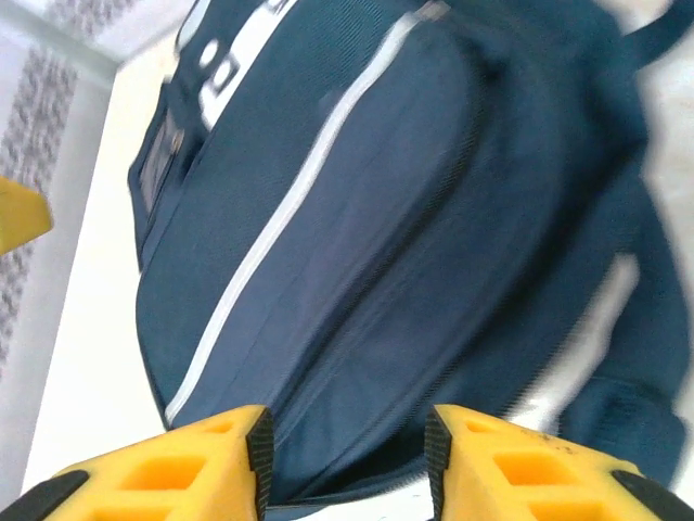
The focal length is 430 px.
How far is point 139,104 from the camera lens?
0.602 meters

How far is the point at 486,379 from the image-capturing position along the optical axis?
15.9 centimetres

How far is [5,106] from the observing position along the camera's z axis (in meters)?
0.613

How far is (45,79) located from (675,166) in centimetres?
80.9

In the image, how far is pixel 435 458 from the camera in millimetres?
88

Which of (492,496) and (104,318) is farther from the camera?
(104,318)

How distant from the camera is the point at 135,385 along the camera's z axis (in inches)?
17.59

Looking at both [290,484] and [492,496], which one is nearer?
[492,496]

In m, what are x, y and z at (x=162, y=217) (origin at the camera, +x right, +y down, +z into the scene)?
(-0.128, -0.033, 0.294)

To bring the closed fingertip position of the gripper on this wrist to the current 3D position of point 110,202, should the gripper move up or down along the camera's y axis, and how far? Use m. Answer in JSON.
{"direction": "up", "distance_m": 0.122}

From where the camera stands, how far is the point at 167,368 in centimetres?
24.4

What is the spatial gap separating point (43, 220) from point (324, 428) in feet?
0.480

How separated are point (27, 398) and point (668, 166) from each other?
0.764 metres

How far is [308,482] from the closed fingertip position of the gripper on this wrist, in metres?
0.101

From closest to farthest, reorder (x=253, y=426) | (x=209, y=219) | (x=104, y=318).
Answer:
(x=253, y=426), (x=209, y=219), (x=104, y=318)

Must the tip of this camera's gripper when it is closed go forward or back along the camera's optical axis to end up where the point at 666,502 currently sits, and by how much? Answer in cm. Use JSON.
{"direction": "back", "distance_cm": 3.7}

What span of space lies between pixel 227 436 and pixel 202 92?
27.6 cm

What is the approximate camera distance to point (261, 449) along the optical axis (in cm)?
8.9

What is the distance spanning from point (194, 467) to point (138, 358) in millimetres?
438

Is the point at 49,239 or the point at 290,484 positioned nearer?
the point at 290,484

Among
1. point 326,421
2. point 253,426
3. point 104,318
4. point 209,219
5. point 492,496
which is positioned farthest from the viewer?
point 104,318

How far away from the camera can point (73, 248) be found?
0.632 metres

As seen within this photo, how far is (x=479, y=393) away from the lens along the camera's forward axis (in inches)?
6.24

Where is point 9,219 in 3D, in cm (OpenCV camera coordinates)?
(-12.7, -1.7, 15.8)

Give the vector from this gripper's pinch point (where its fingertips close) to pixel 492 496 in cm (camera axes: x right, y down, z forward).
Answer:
(1.9, -0.4, -3.6)

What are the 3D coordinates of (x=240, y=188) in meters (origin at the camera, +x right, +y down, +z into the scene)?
(-0.057, -0.041, 0.229)

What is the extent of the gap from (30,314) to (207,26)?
53.0 centimetres
